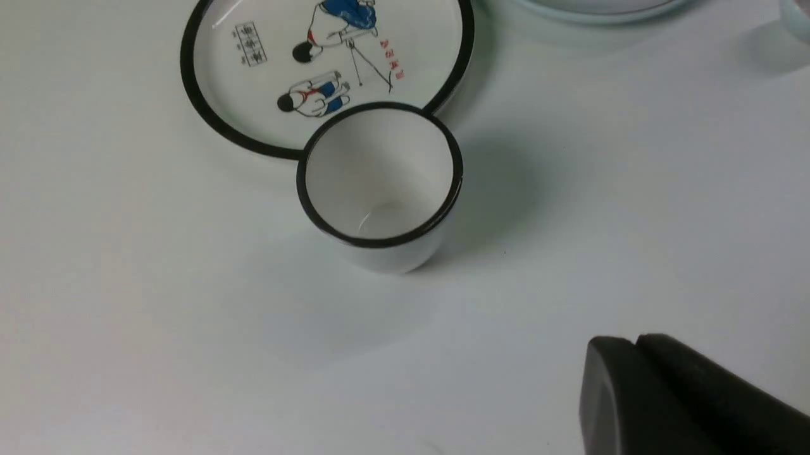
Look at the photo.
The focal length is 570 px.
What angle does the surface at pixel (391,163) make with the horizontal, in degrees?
80

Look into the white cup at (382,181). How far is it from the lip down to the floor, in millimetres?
72

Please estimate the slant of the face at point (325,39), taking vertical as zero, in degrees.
89

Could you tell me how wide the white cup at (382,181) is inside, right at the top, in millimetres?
69

